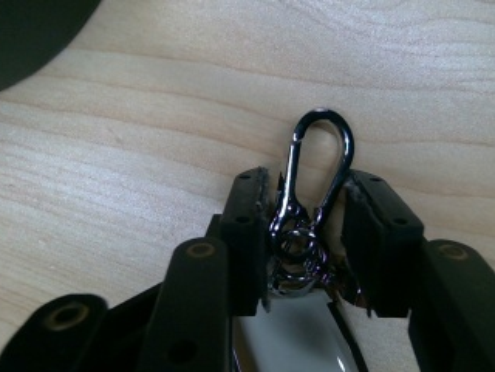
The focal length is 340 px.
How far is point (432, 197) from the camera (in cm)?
10.9
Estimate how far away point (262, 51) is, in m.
0.102
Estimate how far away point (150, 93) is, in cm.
10.4
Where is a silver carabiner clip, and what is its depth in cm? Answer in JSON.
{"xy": [300, 251], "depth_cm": 9.1}
